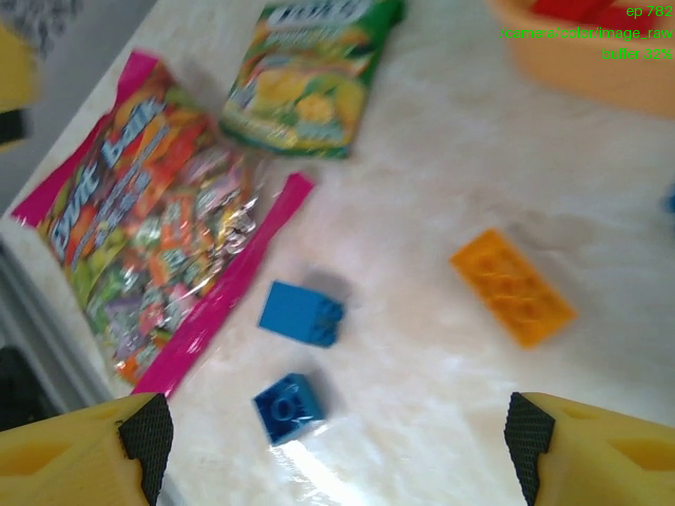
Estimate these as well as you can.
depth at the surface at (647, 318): 20.8 centimeters
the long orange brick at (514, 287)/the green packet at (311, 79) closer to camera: The long orange brick
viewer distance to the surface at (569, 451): 7.0 centimeters
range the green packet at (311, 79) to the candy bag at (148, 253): 17.9 centimeters
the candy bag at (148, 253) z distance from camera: 30.7 centimeters
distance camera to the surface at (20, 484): 5.7 centimeters
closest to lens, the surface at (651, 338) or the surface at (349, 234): The surface at (651, 338)
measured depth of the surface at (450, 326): 24.6 centimeters
